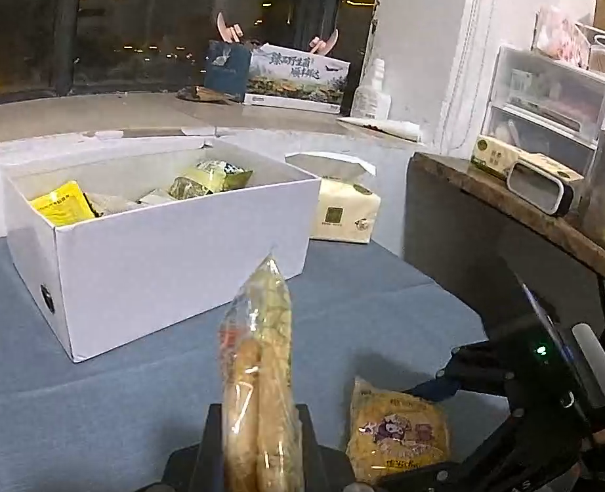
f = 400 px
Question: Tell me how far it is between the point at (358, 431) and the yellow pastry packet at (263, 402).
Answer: 16.8cm

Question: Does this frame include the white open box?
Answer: yes

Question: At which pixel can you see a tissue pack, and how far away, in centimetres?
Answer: (342, 212), 56.7cm

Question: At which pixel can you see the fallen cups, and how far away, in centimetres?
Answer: No fallen cups in view, so I can't say.

